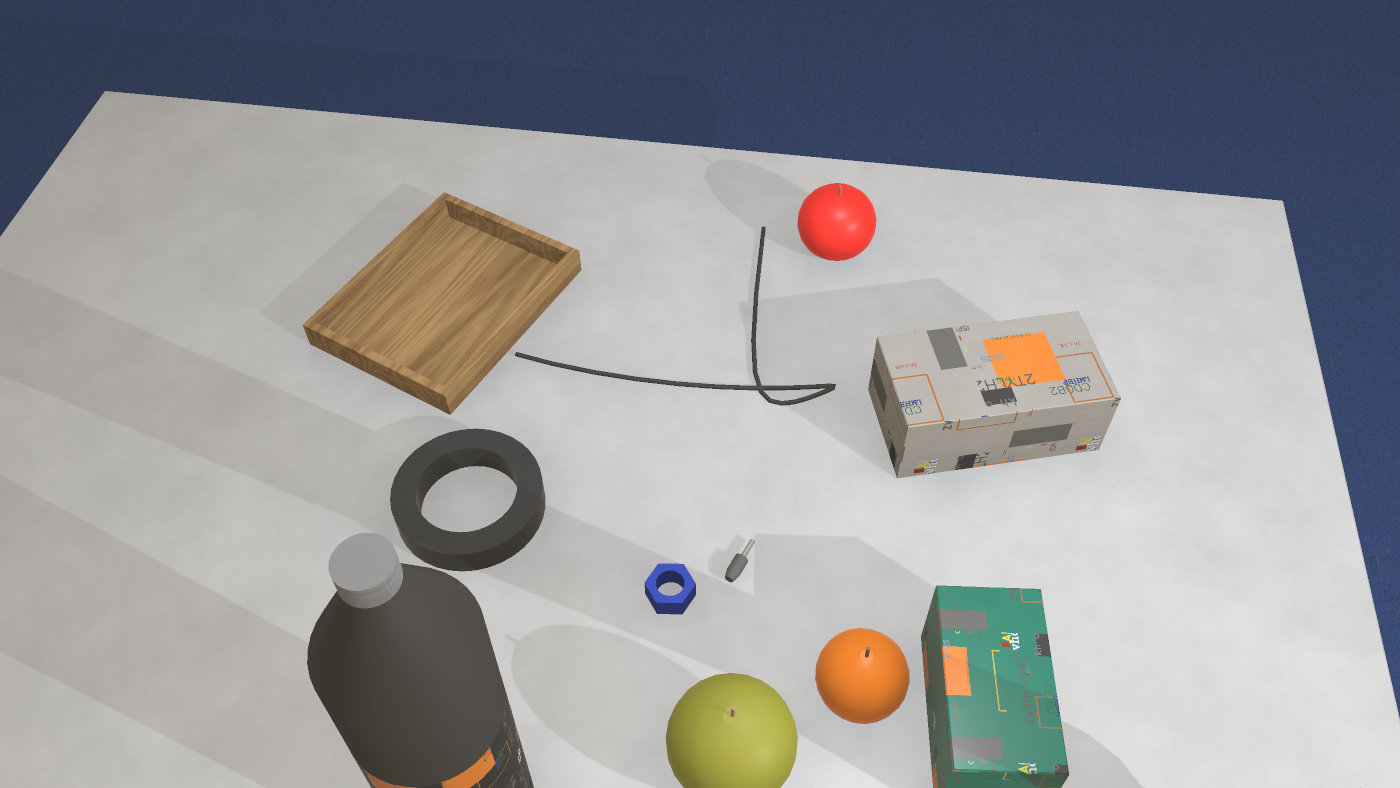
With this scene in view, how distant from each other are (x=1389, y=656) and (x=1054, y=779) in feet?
3.333

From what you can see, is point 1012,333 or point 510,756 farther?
point 1012,333

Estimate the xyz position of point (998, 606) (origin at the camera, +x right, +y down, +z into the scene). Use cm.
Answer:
(19.5, 13.9, 79.4)

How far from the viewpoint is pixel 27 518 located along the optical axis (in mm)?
925

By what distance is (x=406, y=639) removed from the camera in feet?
1.845

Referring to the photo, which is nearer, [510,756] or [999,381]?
[510,756]

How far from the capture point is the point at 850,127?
84.57 inches

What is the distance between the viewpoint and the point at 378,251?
110.3 cm

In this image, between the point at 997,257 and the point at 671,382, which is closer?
the point at 671,382

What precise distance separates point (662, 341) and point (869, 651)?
35.8 cm

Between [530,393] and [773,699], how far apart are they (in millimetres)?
359

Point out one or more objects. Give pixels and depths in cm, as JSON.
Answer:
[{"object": "bottle", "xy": [412, 675], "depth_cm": 56.9}]

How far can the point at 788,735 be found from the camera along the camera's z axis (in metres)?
0.753

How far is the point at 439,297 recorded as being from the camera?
3.489 ft

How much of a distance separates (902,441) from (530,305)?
0.337 metres

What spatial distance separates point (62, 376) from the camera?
1013 millimetres

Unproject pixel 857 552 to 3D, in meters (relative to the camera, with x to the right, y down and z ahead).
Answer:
(0.117, 0.118, 0.905)

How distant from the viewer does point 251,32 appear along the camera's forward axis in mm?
2328
